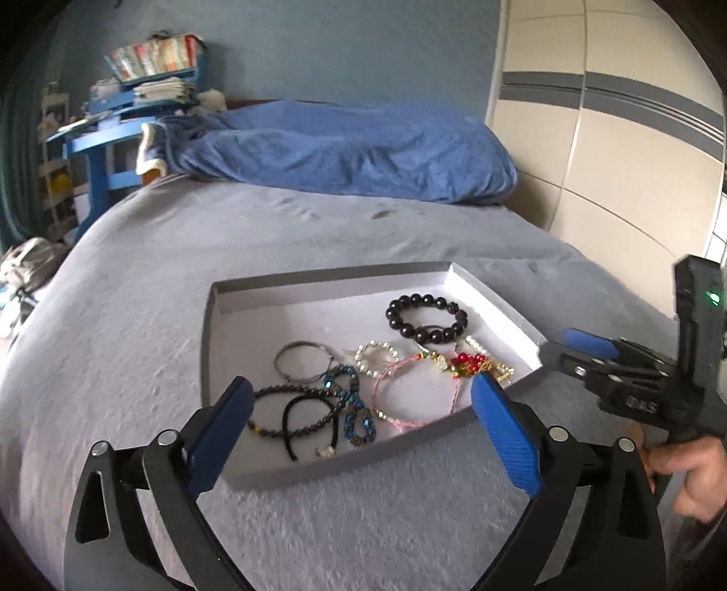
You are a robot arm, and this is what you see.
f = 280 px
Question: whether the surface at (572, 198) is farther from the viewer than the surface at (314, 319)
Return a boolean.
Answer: true

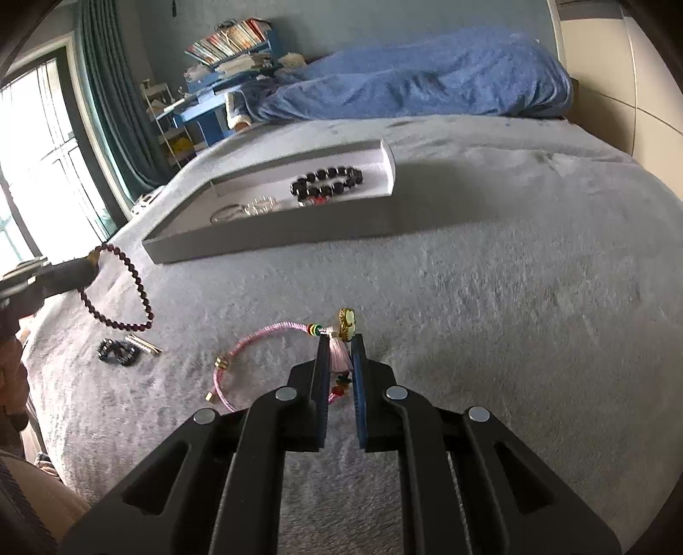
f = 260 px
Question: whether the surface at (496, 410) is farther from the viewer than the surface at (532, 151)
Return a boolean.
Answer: false

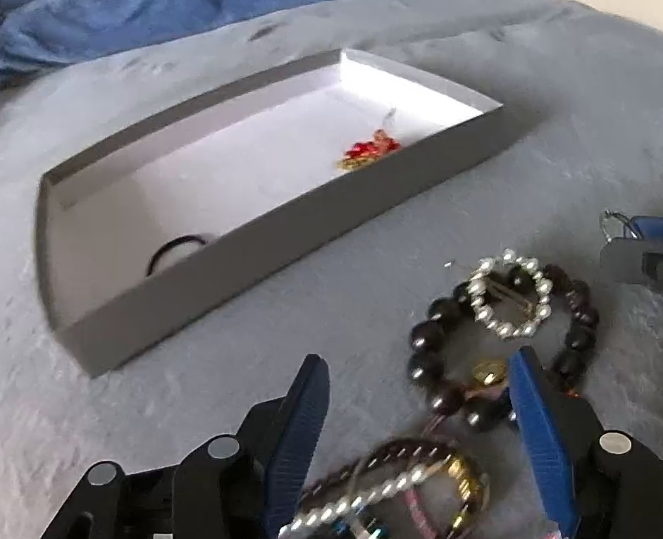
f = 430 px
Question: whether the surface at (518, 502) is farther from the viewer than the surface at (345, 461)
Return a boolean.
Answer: false

